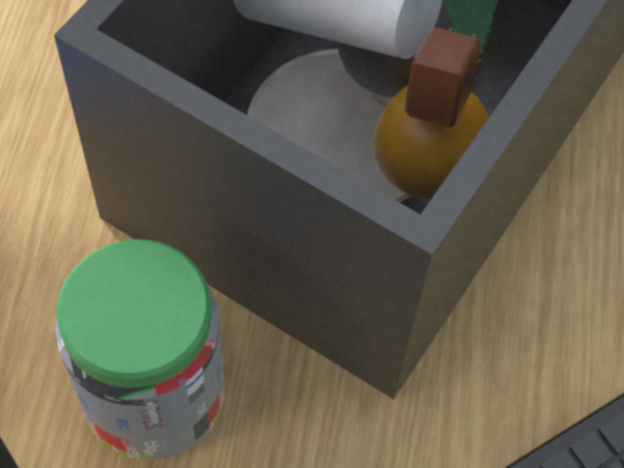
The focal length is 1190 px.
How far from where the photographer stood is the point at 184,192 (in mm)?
593

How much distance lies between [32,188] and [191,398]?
0.200 m

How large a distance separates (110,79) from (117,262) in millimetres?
84

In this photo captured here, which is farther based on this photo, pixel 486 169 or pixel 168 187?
pixel 168 187

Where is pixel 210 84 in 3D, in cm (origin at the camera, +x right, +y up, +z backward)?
(-5.9, 8.7, -69.6)

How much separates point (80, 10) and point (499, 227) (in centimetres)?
25.6

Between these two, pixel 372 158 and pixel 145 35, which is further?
pixel 372 158

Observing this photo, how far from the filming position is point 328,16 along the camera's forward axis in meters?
0.610

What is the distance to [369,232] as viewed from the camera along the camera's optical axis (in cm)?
51.2

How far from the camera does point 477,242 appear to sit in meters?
0.610

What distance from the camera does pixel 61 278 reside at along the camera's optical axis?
67.2cm

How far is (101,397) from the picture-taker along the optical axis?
546mm

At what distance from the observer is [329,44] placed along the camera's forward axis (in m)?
0.753

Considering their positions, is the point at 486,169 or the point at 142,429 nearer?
the point at 486,169

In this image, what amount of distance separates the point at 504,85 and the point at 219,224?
0.777 feet

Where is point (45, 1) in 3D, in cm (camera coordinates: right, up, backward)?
(-17.1, 14.9, -76.5)

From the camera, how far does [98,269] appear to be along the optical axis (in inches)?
21.60
